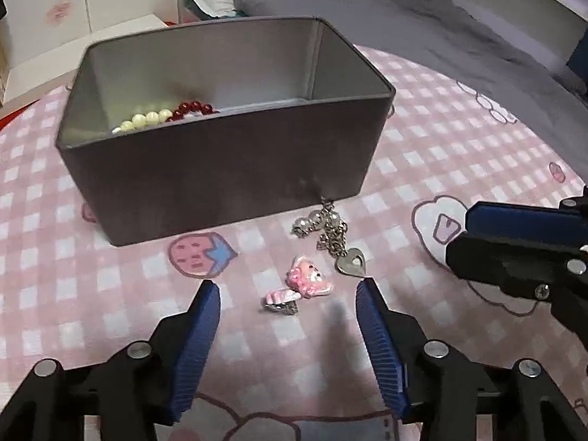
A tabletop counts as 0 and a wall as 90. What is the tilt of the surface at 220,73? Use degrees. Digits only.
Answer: 89
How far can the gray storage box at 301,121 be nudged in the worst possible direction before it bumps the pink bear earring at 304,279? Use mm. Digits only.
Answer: 25
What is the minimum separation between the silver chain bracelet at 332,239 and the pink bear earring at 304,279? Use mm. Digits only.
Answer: 10
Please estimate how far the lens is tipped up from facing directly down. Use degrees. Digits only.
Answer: 35
